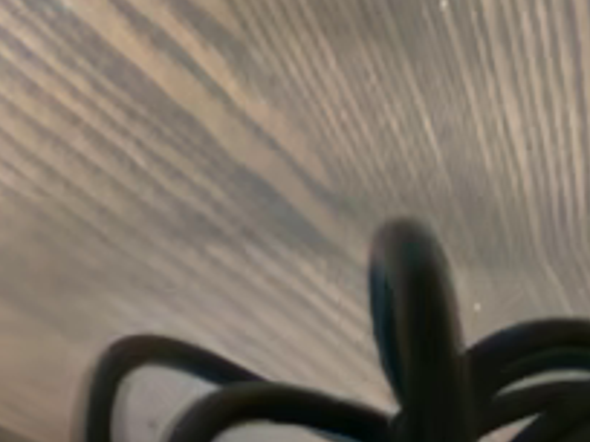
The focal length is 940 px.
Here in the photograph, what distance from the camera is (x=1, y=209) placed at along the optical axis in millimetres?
268

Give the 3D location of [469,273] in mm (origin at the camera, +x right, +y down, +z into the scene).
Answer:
(61, 18, 326)

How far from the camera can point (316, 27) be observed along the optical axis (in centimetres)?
22.0

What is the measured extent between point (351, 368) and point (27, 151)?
0.597 ft

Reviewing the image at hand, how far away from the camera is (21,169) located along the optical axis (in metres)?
0.254

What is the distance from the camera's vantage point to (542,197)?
0.948ft

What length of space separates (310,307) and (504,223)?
77 millimetres

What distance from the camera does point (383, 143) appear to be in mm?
259

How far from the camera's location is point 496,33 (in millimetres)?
227

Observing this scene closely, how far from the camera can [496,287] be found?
0.337 m

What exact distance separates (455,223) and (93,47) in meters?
0.131

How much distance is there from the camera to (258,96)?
0.238 metres

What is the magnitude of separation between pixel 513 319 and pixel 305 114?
0.154m

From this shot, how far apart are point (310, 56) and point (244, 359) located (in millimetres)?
167

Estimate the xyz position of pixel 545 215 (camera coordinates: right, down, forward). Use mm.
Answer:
(80, -2, 297)

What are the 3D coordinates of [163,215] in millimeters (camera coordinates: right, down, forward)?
(-38, -1, 278)

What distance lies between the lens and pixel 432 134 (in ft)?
0.845
